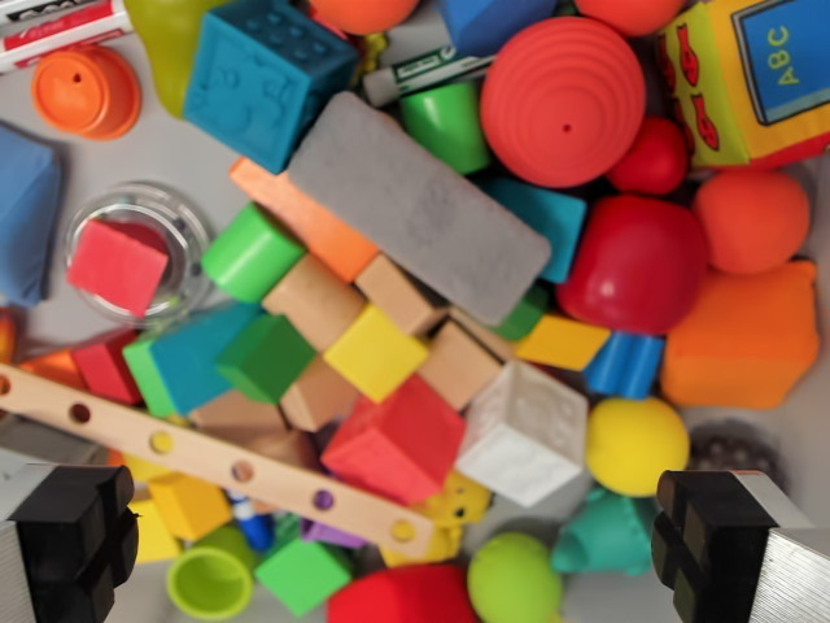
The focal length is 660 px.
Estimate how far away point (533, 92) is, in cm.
30.2
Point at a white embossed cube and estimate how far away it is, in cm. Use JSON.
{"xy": [524, 434], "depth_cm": 35.9}
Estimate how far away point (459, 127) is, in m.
0.341
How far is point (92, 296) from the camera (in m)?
0.394
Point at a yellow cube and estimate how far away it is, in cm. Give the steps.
Location: (375, 352)
Endpoints: (348, 328), (403, 379)
Size in the image = √((403 - 348)² + (379 - 328)²) = 75 px
True size ≈ 4.3 cm
Depth = focal length × true size / size in the image = 660 × 4.3 / 75 = 37.8 cm
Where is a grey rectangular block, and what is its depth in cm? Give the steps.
Location: (415, 204)
Endpoints: (311, 129), (528, 290)
Size in the image = √((528 - 311)² + (290 - 129)²) = 270 px
True size ≈ 12.8 cm
Depth = focal length × true size / size in the image = 660 × 12.8 / 270 = 31.3 cm
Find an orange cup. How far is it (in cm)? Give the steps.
Location: (87, 92)
Endpoints: (86, 46), (86, 138)
Size in the image = 138 - 46 = 92 px
True size ≈ 4.7 cm
Depth = focal length × true size / size in the image = 660 × 4.7 / 92 = 33.7 cm
